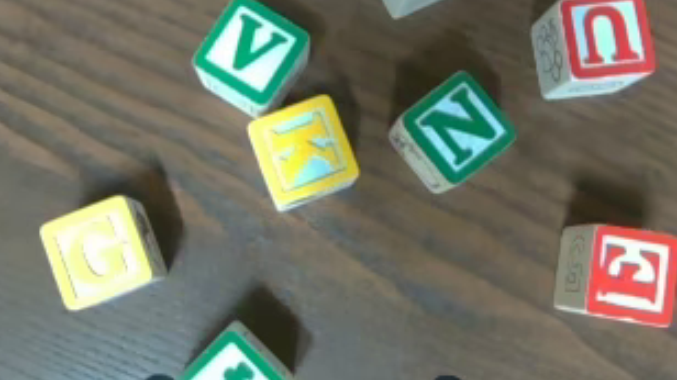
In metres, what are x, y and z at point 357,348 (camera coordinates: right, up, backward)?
(0.006, -0.057, -0.262)

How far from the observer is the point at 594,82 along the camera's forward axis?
0.830ft

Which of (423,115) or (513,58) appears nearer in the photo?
(423,115)

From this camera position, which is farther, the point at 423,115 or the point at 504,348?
the point at 504,348

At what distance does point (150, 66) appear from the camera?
0.267 metres

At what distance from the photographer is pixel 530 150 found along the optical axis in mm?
274

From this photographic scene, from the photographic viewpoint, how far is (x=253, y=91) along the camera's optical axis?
0.238 metres

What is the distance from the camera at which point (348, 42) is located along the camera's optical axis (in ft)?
0.897

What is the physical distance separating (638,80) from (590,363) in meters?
0.109

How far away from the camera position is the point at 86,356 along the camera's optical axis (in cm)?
25.5

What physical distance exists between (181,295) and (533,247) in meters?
0.131

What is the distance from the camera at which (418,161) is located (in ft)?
0.828

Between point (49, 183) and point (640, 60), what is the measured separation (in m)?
0.215

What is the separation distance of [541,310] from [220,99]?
0.467 ft

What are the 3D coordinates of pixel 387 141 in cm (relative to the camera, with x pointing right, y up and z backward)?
(1.8, 1.8, -27.0)

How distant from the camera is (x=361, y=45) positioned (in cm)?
27.4

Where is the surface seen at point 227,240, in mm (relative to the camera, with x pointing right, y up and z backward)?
(-41, -18, -262)

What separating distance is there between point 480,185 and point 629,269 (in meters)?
0.059

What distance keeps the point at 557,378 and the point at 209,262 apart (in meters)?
0.133

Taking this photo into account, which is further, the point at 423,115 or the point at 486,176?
the point at 486,176

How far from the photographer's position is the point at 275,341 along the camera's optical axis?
0.260 metres
